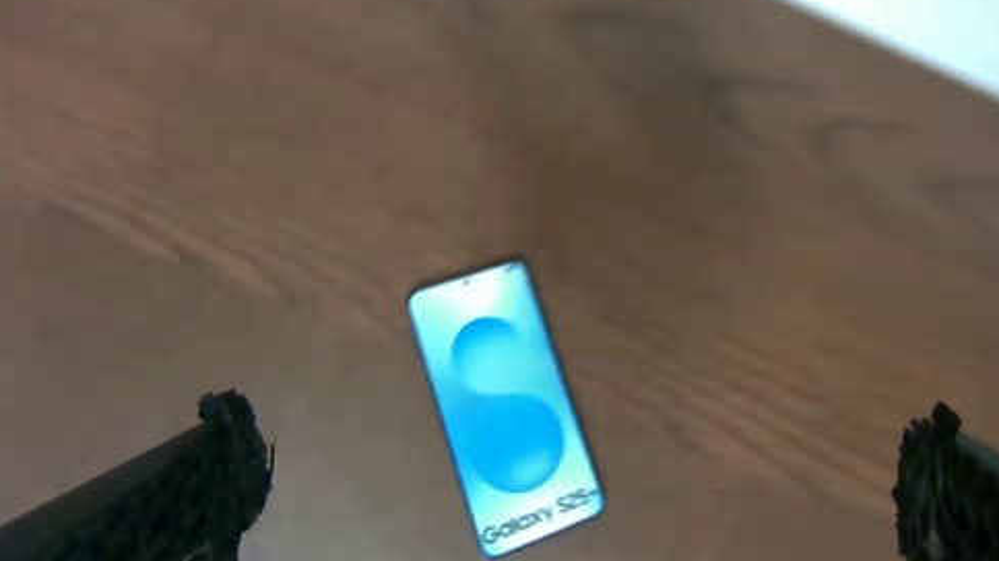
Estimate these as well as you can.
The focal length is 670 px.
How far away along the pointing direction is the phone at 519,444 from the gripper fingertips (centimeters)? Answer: 22.2 cm.
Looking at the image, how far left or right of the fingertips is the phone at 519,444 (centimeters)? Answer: Left: 3.5 cm.
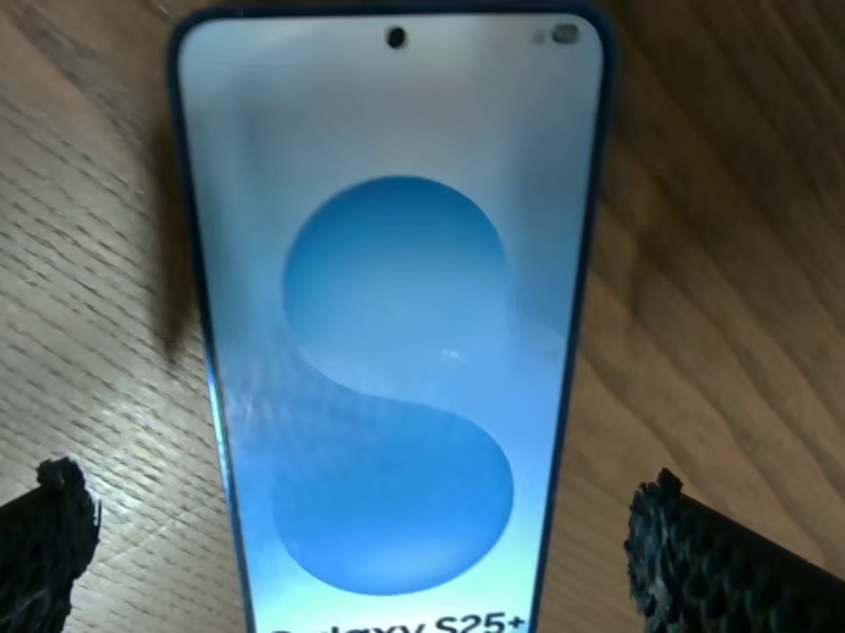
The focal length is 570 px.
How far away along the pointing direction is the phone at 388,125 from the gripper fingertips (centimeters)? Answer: 3.4 cm.
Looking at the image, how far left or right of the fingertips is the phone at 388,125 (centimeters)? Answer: Right: 0.6 cm.
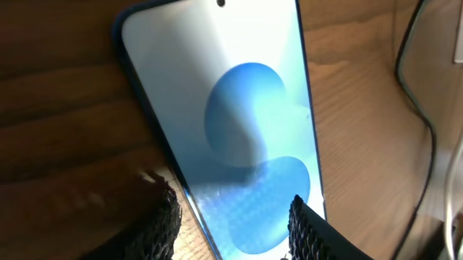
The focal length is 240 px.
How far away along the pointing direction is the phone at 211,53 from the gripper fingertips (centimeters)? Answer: 1.7 cm.
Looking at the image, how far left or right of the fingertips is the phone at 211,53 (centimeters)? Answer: Left: 0.7 cm.
